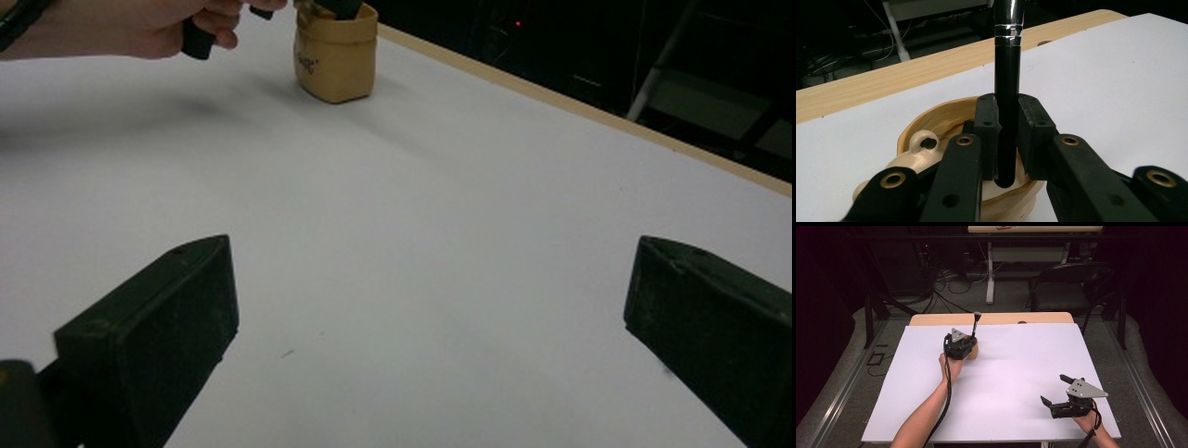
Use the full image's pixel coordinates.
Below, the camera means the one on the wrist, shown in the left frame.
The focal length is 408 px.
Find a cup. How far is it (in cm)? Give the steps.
Location: (337, 54)
Edges: (294, 52), (374, 52)
Apparent span = 374 - 294 = 80 px
True span: about 7.4 cm
Depth = focal length * true span / apparent span = 408 * 7.4 / 80 = 37.7 cm
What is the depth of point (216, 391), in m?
0.173
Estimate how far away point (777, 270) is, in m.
0.266
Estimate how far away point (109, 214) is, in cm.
24.9
